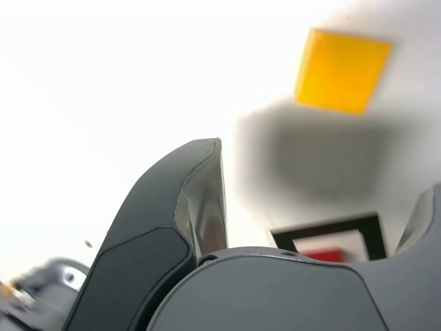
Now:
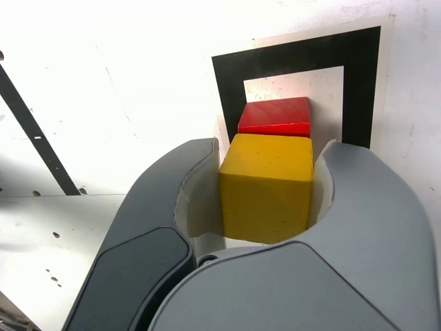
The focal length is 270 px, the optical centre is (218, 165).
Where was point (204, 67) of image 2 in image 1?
[265, 234]
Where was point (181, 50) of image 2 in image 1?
[249, 227]
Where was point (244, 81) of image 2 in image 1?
[293, 239]
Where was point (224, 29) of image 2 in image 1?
[276, 216]
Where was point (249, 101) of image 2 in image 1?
[297, 249]
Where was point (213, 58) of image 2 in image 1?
[270, 229]
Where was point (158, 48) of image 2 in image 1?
[233, 226]
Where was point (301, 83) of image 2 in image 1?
[331, 239]
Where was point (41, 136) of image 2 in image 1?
hidden
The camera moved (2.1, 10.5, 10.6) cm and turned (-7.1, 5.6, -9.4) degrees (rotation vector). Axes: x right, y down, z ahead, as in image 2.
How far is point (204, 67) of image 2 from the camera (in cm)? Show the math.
In image 1: (265, 234)
Lens distortion: small
Corrected for the turn = (265, 234) rotated by (7.1, -5.6, 9.4) degrees = (229, 203)
Parallax in y = 203 - 67 = 136 px
Pixels from centre = 203 - 165 = 38 px
Depth = (focal length * move down - pixels from centre * move ahead) / parallax = (270 * 10.5 - 38 * 10.6) / 136 = (2835 - 402.8) / 136 = 2432.2 / 136 = 17.9 cm
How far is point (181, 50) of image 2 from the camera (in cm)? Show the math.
In image 1: (249, 227)
Lens distortion: small
Corrected for the turn = (249, 227) rotated by (7.1, -5.6, 9.4) degrees = (215, 194)
Parallax in y = 194 - 50 = 144 px
Pixels from centre = 194 - 165 = 29 px
Depth = (focal length * move down - pixels from centre * move ahead) / parallax = (270 * 10.5 - 29 * 10.6) / 144 = (2835 - 307.4) / 144 = 2527.6 / 144 = 17.6 cm
